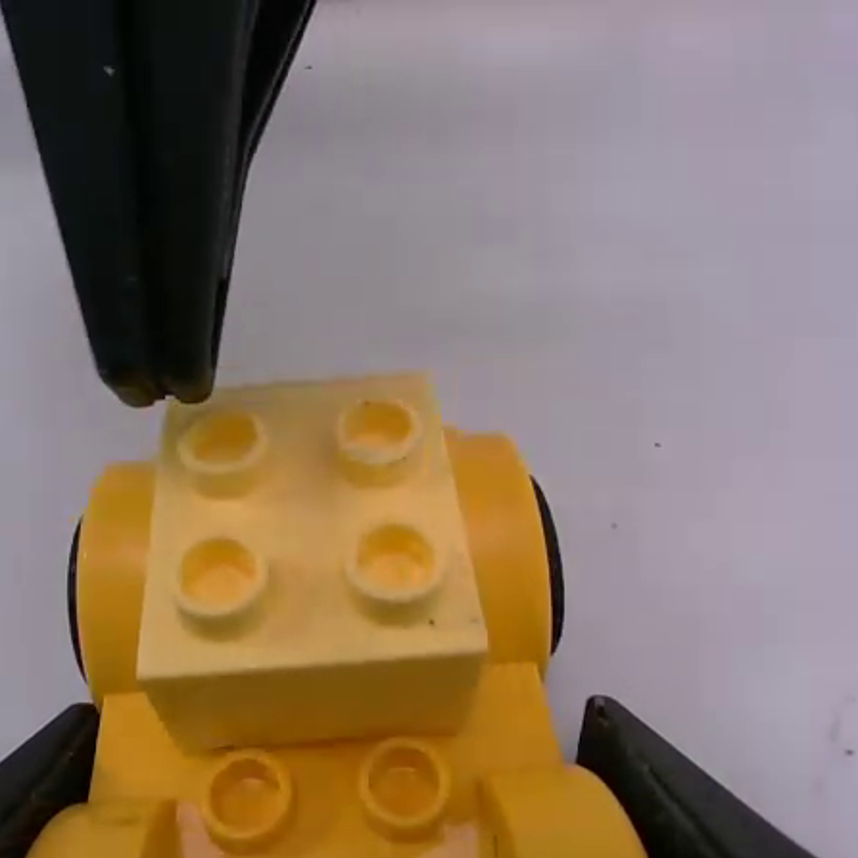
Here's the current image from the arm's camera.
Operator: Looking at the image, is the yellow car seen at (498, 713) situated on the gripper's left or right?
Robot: Right!
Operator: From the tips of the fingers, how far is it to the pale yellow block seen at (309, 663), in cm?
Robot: The fingertips are 2.9 cm from the pale yellow block seen at (309, 663).
